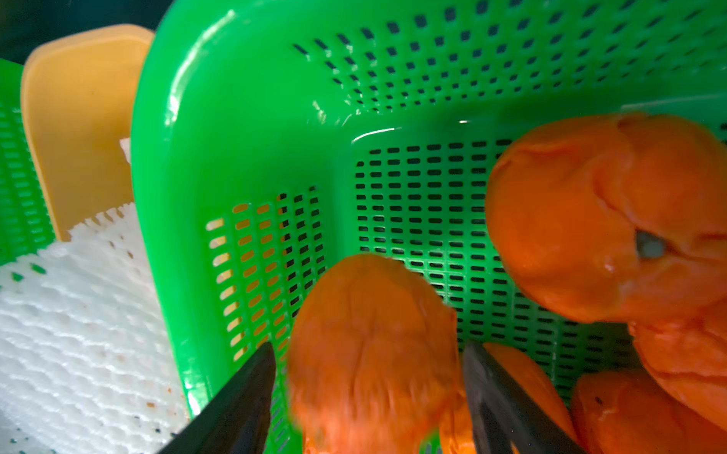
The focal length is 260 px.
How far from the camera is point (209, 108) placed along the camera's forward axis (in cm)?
8.5

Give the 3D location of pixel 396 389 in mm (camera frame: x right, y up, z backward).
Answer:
(11, -49, -86)

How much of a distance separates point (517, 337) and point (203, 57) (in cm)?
18.9

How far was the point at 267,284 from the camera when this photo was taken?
13.1cm

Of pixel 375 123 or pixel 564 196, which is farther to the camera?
pixel 375 123

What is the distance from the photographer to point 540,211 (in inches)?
3.08

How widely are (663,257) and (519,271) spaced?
1.31 inches

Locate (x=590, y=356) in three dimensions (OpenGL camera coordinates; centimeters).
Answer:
(12.0, -6.4, -14.1)

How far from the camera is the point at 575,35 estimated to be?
73 mm

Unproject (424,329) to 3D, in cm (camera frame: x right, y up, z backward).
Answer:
(2.2, -3.4, -9.4)

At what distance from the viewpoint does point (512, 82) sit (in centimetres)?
10.1

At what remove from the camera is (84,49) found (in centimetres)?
14.6

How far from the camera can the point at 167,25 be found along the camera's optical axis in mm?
68

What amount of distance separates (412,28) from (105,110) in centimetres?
24.0

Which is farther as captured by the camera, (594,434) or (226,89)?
(594,434)

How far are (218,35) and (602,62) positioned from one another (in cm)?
12.3

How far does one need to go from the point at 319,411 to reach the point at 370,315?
1.28 inches

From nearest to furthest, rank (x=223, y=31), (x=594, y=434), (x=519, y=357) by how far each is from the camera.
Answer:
(x=223, y=31) < (x=594, y=434) < (x=519, y=357)

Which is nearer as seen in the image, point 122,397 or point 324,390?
point 324,390

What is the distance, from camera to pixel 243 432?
8.2 centimetres

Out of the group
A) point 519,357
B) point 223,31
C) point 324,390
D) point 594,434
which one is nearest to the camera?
point 223,31

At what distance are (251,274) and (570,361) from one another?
0.174 m

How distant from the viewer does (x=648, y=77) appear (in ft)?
0.313
